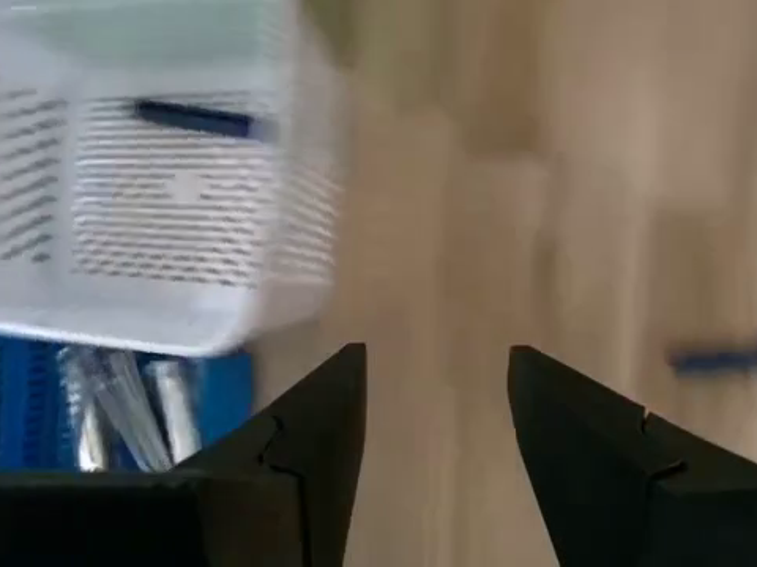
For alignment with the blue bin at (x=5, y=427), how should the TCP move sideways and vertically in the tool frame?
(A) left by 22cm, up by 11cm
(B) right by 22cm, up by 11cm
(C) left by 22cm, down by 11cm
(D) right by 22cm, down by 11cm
C
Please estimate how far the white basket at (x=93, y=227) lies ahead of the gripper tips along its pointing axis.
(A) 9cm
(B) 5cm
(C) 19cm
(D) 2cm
C
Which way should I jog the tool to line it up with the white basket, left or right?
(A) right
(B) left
B
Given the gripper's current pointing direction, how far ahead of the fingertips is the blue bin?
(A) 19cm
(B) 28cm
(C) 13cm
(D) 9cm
C
